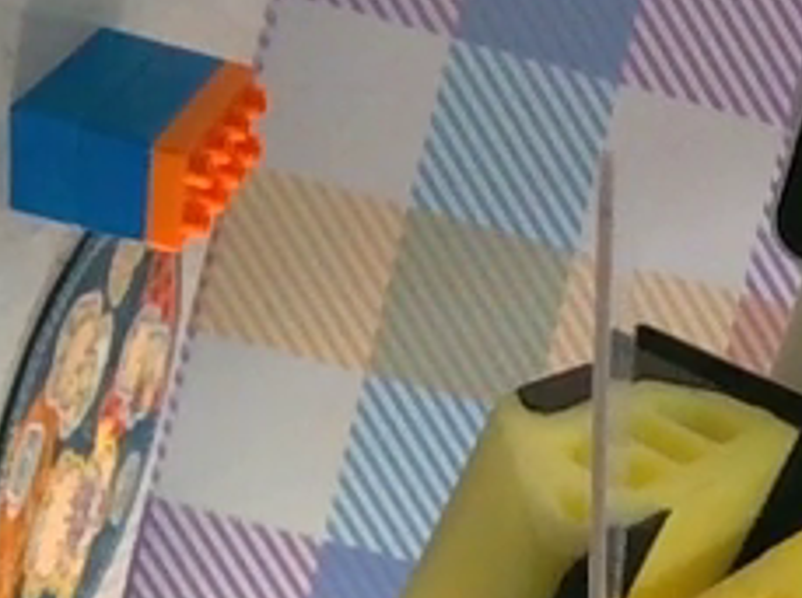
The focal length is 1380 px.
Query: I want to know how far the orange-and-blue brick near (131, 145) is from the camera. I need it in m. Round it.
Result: Roughly 0.36m
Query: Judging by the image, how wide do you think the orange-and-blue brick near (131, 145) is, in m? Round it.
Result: Roughly 0.07m
